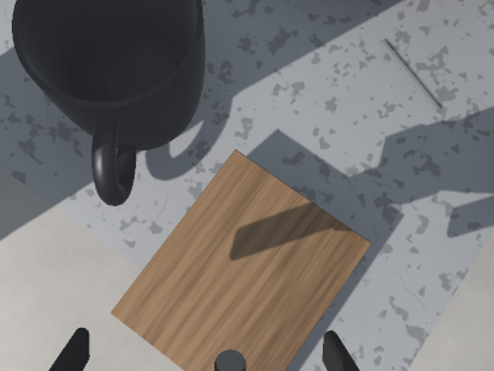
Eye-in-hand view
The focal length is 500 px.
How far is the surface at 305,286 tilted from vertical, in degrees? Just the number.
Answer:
90
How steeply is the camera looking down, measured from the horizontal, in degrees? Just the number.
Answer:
75
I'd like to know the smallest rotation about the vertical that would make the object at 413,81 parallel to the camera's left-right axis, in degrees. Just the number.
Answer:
55
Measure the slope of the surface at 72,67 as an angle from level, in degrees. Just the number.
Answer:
81
